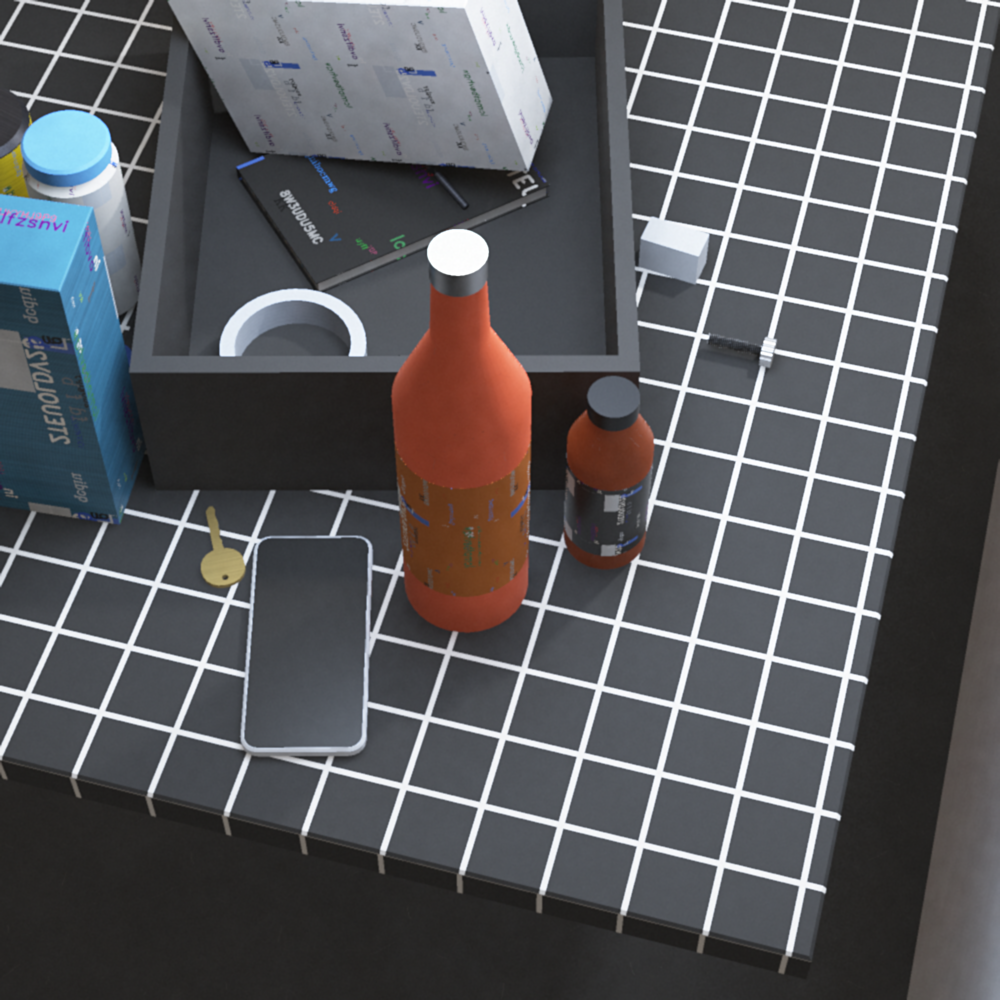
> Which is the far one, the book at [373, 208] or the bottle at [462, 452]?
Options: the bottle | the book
the book
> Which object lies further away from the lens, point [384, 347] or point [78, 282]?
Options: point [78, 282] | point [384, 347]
point [384, 347]
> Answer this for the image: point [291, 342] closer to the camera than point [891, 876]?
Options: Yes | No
Yes
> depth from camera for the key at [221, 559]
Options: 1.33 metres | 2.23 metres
1.33 metres
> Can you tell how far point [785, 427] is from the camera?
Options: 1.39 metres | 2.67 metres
1.39 metres
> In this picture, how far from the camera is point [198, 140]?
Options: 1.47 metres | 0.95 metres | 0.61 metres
1.47 metres
